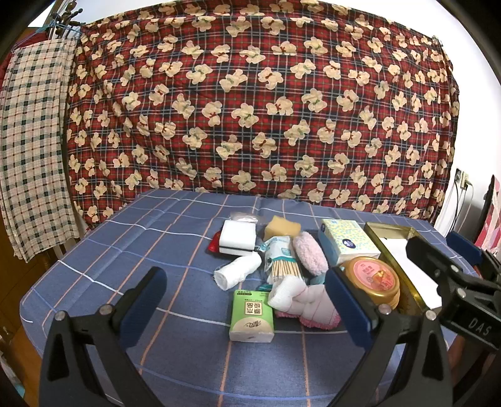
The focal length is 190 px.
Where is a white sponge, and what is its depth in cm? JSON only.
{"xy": [237, 237], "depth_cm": 29.1}
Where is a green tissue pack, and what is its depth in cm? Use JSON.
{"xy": [252, 315], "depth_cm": 19.8}
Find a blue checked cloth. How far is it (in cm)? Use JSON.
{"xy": [175, 238], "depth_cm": 36.8}
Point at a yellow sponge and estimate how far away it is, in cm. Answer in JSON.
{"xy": [282, 227], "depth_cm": 37.2}
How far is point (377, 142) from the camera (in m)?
0.490
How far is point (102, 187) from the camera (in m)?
0.633
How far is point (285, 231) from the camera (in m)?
0.361
